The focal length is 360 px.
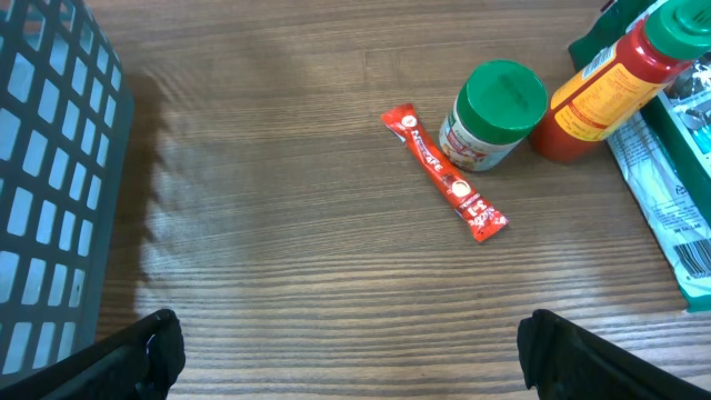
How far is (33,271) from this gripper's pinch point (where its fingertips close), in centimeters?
22.3

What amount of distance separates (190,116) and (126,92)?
5.8 centimetres

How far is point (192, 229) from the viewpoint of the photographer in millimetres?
326

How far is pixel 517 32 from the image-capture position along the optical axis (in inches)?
16.07

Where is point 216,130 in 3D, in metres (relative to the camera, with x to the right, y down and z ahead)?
(-0.140, -0.070, 0.358)

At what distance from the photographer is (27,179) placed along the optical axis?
0.677ft

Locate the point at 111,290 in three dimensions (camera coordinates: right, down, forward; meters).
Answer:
(-0.210, 0.077, 0.307)

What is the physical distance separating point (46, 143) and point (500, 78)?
1.054ft

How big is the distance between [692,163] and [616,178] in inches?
2.89

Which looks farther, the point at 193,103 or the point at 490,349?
the point at 193,103

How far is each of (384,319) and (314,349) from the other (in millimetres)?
63

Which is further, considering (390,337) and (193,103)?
(193,103)

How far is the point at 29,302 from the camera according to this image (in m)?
0.208

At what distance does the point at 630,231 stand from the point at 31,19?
0.490m

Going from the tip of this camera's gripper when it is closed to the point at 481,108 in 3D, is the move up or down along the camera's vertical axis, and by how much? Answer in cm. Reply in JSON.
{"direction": "up", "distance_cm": 10.6}

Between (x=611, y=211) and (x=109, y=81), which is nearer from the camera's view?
(x=109, y=81)

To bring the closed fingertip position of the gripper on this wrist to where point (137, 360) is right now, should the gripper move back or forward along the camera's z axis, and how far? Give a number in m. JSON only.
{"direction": "back", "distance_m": 0.019}

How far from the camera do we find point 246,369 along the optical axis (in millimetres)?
292

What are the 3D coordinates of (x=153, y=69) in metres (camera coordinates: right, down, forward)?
(-0.215, -0.140, 0.379)

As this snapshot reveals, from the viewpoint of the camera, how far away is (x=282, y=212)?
333mm

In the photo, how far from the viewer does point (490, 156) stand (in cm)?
31.4

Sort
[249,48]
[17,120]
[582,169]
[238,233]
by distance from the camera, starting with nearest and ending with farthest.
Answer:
[17,120]
[238,233]
[582,169]
[249,48]

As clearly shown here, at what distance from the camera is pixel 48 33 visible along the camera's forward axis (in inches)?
8.99

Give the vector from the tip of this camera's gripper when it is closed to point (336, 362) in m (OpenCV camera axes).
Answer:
(-0.016, 0.099, 0.200)

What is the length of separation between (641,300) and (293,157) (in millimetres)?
343

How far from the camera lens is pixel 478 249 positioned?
0.328m

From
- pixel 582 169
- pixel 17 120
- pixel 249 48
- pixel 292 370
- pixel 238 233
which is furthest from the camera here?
pixel 249 48
